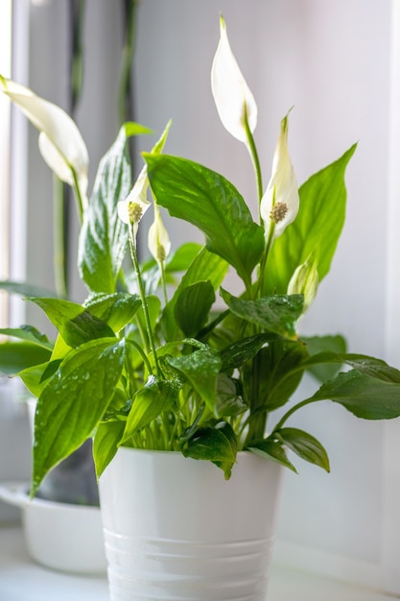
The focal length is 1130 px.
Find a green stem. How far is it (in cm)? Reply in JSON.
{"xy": [143, 297], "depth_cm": 75.7}
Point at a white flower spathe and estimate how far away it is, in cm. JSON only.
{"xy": [231, 90], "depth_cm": 79.0}
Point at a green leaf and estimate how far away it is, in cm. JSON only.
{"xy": [106, 220], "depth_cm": 85.0}
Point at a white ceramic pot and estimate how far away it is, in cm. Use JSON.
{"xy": [188, 526], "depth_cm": 77.5}
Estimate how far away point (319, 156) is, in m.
0.987
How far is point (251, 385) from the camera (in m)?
0.823
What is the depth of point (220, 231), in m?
0.770
